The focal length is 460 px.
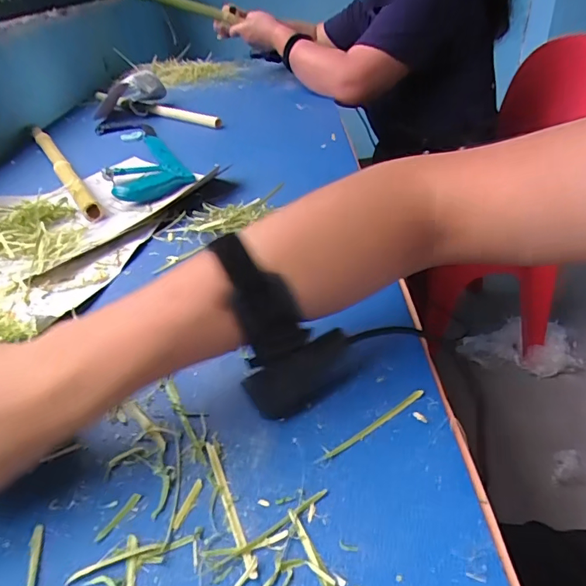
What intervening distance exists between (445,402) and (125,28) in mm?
1214

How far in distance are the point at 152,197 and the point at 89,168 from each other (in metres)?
0.23

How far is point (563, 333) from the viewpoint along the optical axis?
1362 mm

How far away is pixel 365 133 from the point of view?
1.12 metres

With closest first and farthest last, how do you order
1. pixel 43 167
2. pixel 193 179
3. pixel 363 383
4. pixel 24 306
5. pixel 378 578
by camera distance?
pixel 378 578
pixel 363 383
pixel 24 306
pixel 193 179
pixel 43 167

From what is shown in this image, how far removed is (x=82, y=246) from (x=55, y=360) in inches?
10.67

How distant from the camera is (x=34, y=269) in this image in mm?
447

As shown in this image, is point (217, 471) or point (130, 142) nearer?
point (217, 471)

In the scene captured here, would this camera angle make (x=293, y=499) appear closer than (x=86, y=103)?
Yes

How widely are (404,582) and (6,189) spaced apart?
785 millimetres

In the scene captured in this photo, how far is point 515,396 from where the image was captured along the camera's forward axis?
1.33 metres

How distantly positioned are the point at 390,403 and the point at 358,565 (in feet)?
0.33

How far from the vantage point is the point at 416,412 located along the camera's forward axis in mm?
287

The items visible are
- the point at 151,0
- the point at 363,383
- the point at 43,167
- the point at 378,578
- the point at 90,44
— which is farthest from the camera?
the point at 90,44

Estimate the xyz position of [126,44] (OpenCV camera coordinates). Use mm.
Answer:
(-429, -642, 1191)

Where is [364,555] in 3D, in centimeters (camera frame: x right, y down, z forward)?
(3.4, 12.6, 22.2)

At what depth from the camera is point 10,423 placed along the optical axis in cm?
22.6

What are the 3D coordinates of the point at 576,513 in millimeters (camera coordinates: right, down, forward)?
(674, 525, 1098)

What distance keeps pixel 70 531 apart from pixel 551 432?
4.370 ft

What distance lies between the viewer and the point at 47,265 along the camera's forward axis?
1.479 feet

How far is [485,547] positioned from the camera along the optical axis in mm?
221

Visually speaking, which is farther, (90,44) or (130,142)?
(90,44)

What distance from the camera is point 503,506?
1.12 m
